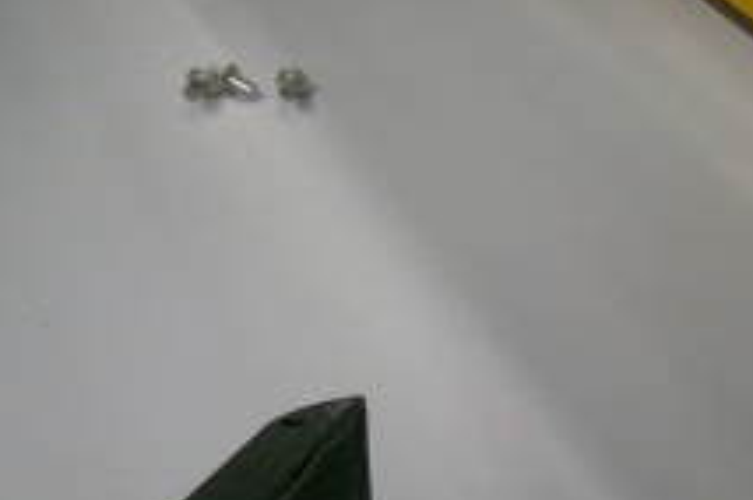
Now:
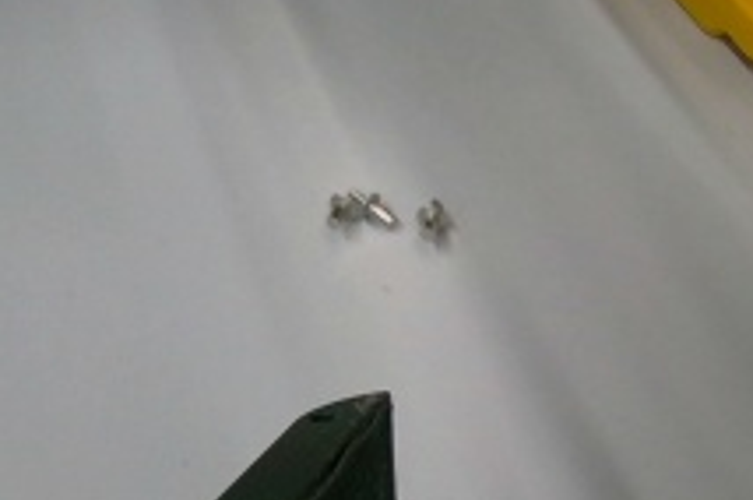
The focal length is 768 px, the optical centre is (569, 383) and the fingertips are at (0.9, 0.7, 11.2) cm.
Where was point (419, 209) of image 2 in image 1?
[278, 73]
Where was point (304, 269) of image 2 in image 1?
[165, 144]
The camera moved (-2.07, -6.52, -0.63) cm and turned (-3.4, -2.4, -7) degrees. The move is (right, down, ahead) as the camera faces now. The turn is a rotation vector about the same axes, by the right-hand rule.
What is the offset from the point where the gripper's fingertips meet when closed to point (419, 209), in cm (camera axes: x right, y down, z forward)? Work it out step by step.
Match in image 1: (278, 73)
Lens distortion: small
With the camera's turn undone = (278, 73) rotated by (3.4, 2.4, 7) degrees = (350, -9)
Shift in y = -9 - 209 = -218 px
Pixels from centre = -9 - 383 = -392 px
Depth = (focal length * move down - pixels from centre * move ahead) / shift = (768 * (-6.52) - (-392) * (-0.63)) / (-218) = (-5007.36 - 246.96) / (-218) = -5254.32 / (-218) = 24.1 cm
Right of the camera = (x - centre x) * depth / focal length = (419 - 569) * 24.1 / 768 = -4.7 cm
Down from the camera = (y - centre y) * depth / focal length = (209 - 383) * 24.1 / 768 = -5.5 cm
From the fingertips = (right, down, depth) - fingertips = (-4.7, -5.5, 24.1) - (0.9, 0.7, 11.2) = (-5.6, -6.2, 12.9) cm
Between the fingers? no
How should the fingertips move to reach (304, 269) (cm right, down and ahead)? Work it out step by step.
Match in image 1: (165, 144)
Lens distortion: small
With the camera's turn undone = (165, 144) rotated by (3.4, 2.4, 7) degrees = (231, 52)
Shift in y = 52 - 269 = -217 px
Pixels from centre = 52 - 383 = -331 px
Depth = (focal length * move down - pixels from centre * move ahead) / shift = (768 * (-6.52) - (-331) * (-0.63)) / (-217) = (-5007.36 - 208.53) / (-217) = -5215.89 / (-217) = 24.0 cm
Right of the camera = (x - centre x) * depth / focal length = (304 - 569) * 24.0 / 768 = -8.3 cm
Down from the camera = (y - centre y) * depth / focal length = (269 - 383) * 24.0 / 768 = -3.6 cm
From the fingertips = (right, down, depth) - fingertips = (-8.3, -3.6, 24.0) - (0.9, 0.7, 11.2) = (-9.2, -4.3, 12.8) cm
Between the fingers? no
